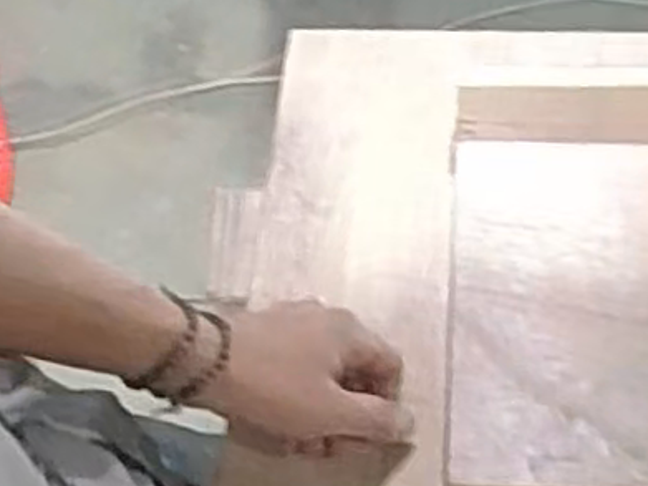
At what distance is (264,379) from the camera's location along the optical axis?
21.09 inches

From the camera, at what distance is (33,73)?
217.2 cm

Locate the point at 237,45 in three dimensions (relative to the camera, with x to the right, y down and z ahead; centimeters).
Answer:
(-18.0, -41.2, 223.8)

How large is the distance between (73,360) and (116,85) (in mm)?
1686

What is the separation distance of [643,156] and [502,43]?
14.7cm

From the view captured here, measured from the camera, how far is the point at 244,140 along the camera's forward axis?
1994mm

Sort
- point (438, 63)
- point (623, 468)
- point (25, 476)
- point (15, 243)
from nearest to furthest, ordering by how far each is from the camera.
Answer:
point (25, 476), point (15, 243), point (623, 468), point (438, 63)

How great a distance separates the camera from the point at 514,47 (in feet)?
2.518

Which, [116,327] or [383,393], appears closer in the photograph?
[116,327]

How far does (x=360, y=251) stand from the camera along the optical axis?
68.8 centimetres

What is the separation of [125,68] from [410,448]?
1672 millimetres

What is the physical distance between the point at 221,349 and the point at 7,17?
1956mm

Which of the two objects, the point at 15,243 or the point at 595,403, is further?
the point at 595,403

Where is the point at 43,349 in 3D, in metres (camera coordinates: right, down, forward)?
(-0.128, 0.048, 0.500)

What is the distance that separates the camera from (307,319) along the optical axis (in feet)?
1.887

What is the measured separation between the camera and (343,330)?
57.8cm

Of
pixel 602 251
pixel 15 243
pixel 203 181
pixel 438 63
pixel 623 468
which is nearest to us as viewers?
pixel 15 243

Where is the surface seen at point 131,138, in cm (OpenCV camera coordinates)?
(-36.3, -19.8, 204.0)

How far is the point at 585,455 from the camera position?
0.580 metres

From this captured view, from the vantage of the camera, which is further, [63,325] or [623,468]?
[623,468]

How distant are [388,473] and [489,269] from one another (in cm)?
13.6

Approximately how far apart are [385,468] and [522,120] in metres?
0.244

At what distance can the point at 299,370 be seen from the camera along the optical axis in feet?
1.772
